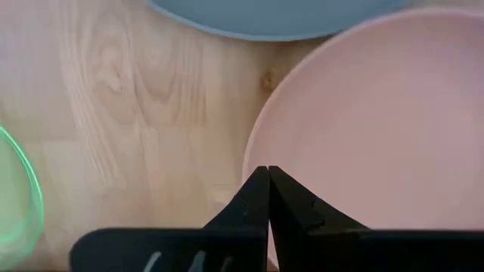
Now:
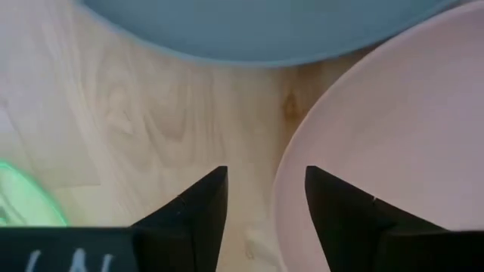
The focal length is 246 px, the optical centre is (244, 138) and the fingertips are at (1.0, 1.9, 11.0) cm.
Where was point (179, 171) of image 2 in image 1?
[161, 130]
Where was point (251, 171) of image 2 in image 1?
[226, 136]
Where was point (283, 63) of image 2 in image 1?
[264, 38]
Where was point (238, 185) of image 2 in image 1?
[213, 148]
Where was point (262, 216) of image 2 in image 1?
[231, 179]
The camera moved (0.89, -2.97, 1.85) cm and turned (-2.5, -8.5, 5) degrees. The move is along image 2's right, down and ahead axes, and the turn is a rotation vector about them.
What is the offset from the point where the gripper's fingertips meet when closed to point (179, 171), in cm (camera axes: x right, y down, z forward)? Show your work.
Match in image 1: (161, 130)
Lens distortion: small
With the camera's turn undone = (161, 130) rotated by (2.5, 8.5, -5) degrees = (199, 125)
Shift in y = 125 − 171 = -46 px
Pixels from centre = 125 − 138 = -13 px
Depth = (focal length × move down − pixels from centre × move ahead) ÷ shift = (246 × (-2.97) − (-13) × 1.85) ÷ (-46) = (-730.62 − (-24.05)) ÷ (-46) = -706.57 ÷ (-46) = 15.4 cm
Right of the camera = (x − centre x) × depth ÷ focal length = (179 − 244) × 15.4 ÷ 246 = -4.1 cm
Down from the camera = (y − centre y) × depth ÷ focal length = (171 − 138) × 15.4 ÷ 246 = 2.1 cm
Offset = (right, down, depth) − fingertips = (-4.1, 2.1, 15.4) − (1.0, 1.9, 11.0) = (-5.1, 0.2, 4.4) cm
If I closed now, would that point be between the fingertips? no
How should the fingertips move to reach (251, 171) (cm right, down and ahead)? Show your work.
Match in image 1: (226, 136)
Lens distortion: small
With the camera's turn undone = (226, 136) rotated by (2.5, 8.5, -5) degrees = (262, 125)
Shift in y = 125 − 171 = -46 px
Pixels from centre = 125 − 138 = -13 px
Depth = (focal length × move down − pixels from centre × move ahead) ÷ shift = (246 × (-2.97) − (-13) × 1.85) ÷ (-46) = (-730.62 − (-24.05)) ÷ (-46) = -706.57 ÷ (-46) = 15.4 cm
Right of the camera = (x − centre x) × depth ÷ focal length = (251 − 244) × 15.4 ÷ 246 = 0.4 cm
Down from the camera = (y − centre y) × depth ÷ focal length = (171 − 138) × 15.4 ÷ 246 = 2.1 cm
Offset = (right, down, depth) − fingertips = (0.4, 2.1, 15.4) − (1.0, 1.9, 11.0) = (-0.6, 0.2, 4.4) cm
If I closed now, would that point be between the fingertips? no
